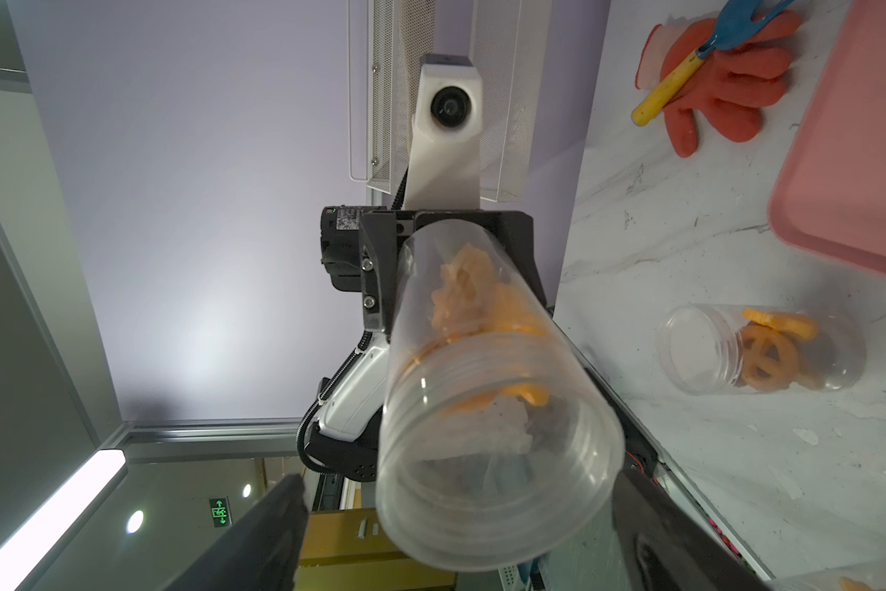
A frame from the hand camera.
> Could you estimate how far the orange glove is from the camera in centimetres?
The orange glove sits about 35.9 centimetres away.
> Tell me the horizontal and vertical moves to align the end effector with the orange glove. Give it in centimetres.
26.7 centimetres right and 10.0 centimetres up.
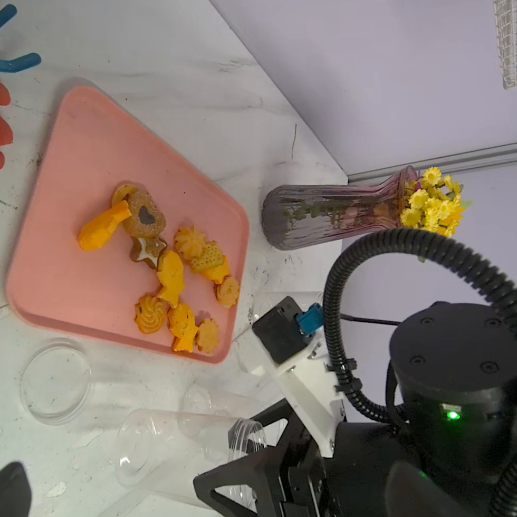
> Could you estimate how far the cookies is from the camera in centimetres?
The cookies sits about 41.3 centimetres away.
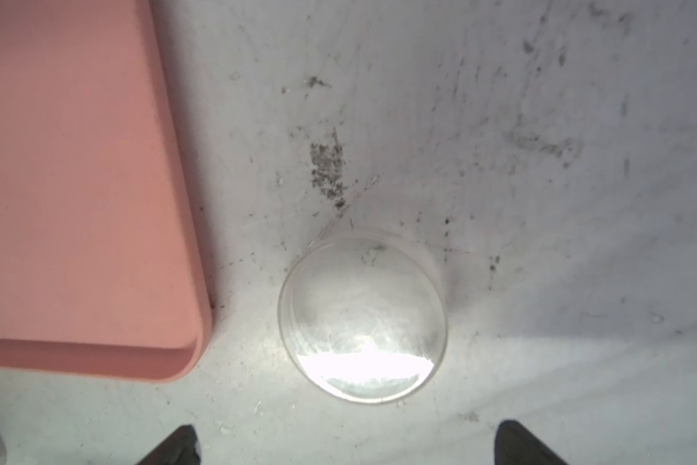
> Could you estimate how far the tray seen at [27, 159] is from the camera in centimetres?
The tray seen at [27, 159] sits about 14.4 centimetres away.
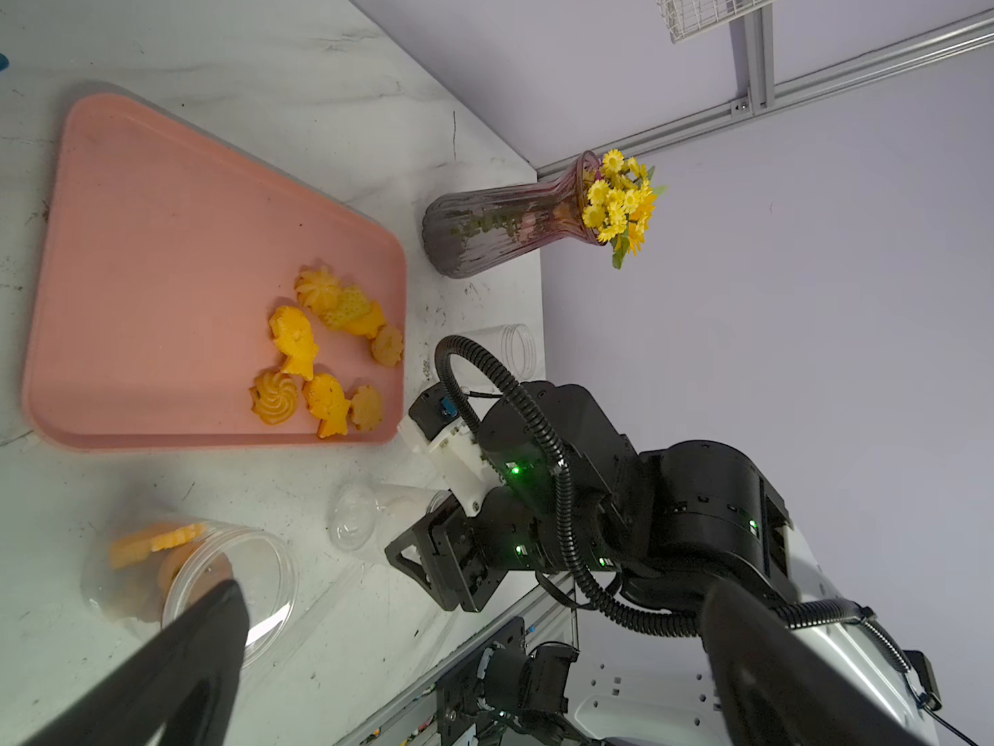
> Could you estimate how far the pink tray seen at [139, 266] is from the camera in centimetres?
The pink tray seen at [139, 266] sits about 31.3 centimetres away.
